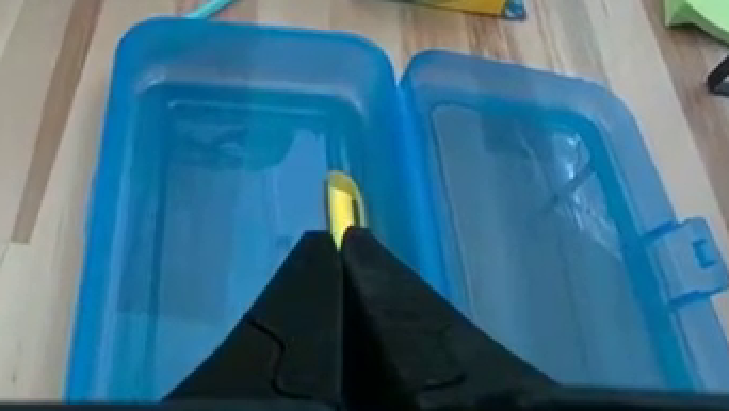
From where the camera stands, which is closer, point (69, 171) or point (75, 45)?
point (69, 171)

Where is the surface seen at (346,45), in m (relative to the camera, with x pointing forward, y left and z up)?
(0.362, 0.010, 0.084)

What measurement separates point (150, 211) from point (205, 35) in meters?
0.10

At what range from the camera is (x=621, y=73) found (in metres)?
0.46

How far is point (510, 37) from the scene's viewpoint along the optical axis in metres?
0.45

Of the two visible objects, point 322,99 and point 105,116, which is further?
point 322,99

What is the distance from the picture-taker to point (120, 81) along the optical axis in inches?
12.58

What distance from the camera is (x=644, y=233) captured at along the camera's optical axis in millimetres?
384

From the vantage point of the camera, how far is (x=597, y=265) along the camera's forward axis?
37.1 centimetres

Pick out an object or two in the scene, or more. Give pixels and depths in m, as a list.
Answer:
- case (250, 205): 0.331 m

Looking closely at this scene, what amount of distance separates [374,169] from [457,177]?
0.154 ft

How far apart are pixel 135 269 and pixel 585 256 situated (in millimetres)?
222

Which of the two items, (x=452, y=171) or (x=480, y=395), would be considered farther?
(x=452, y=171)

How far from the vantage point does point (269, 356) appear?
0.217 ft

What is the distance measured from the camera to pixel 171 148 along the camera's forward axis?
33.4 centimetres

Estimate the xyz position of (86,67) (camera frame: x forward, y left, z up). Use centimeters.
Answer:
(34.5, 14.8, 7.3)

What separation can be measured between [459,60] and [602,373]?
6.79 inches

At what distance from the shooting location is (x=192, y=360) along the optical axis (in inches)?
11.20
